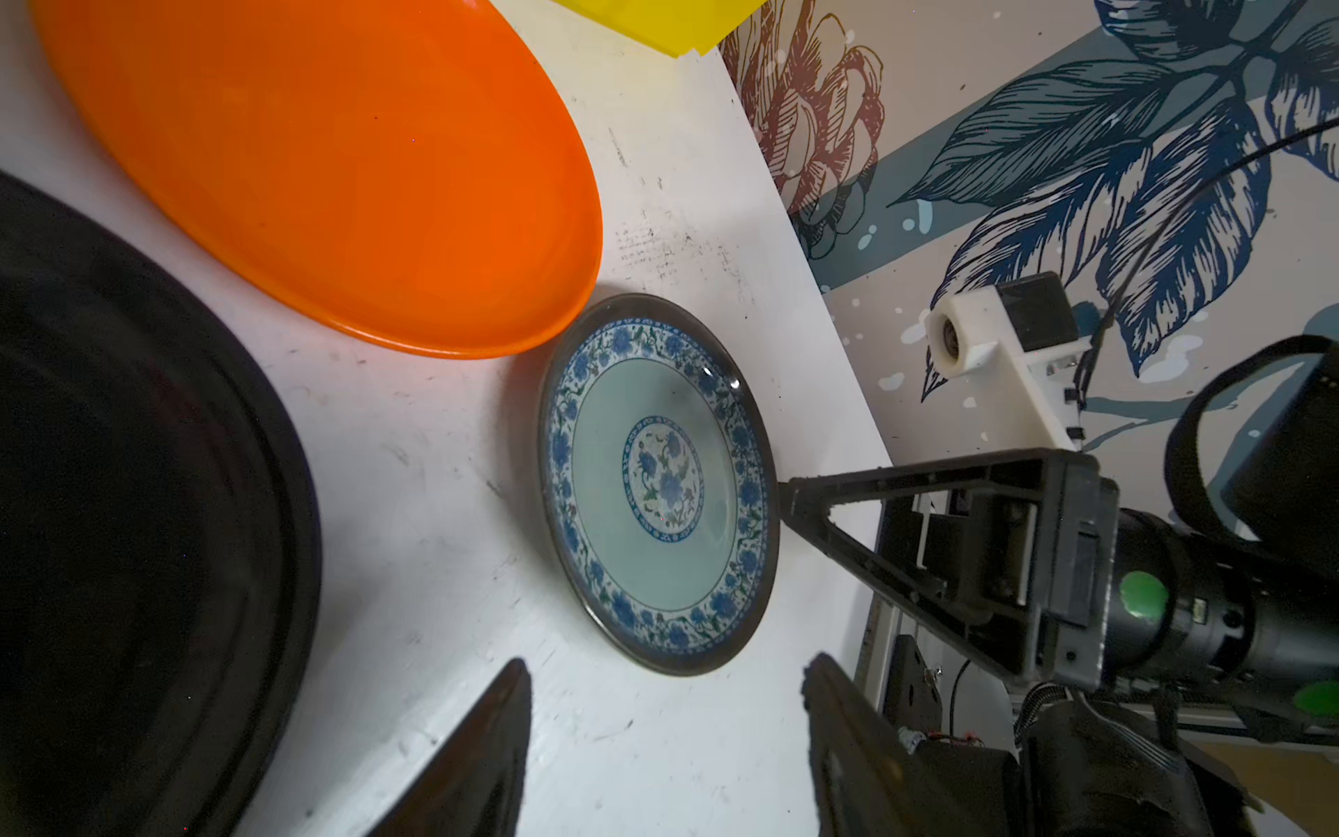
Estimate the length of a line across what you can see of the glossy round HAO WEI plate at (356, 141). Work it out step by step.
True span ≈ 14.8 cm
Opposite edges: (133, 178), (593, 178)
Apparent span = 593 - 133 = 460 px
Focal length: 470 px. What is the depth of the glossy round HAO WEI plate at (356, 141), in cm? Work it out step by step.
Depth = focal length * true span / apparent span = 470 * 14.8 / 460 = 15.1 cm
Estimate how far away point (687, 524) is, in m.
0.222
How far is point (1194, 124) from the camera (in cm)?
32.7
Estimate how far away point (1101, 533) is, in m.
0.147
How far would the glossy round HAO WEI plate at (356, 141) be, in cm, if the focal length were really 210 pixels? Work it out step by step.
Depth = focal length * true span / apparent span = 210 * 14.8 / 460 = 6.8 cm
